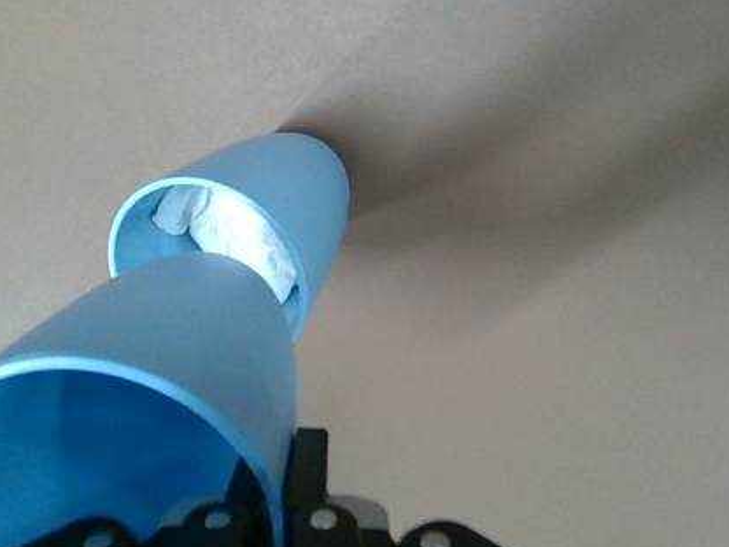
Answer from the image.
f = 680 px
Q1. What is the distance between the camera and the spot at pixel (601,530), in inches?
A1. Approximately 15.0 inches.

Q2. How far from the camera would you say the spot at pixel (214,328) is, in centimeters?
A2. Roughly 14.8 centimeters from the viewpoint.

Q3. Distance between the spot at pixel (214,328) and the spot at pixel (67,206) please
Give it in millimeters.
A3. Around 271 millimeters.

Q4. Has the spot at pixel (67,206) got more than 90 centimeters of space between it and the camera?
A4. no

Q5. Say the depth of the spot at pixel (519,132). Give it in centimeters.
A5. 29.5 centimeters, roughly.

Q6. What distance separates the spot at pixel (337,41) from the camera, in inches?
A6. Roughly 11.7 inches.

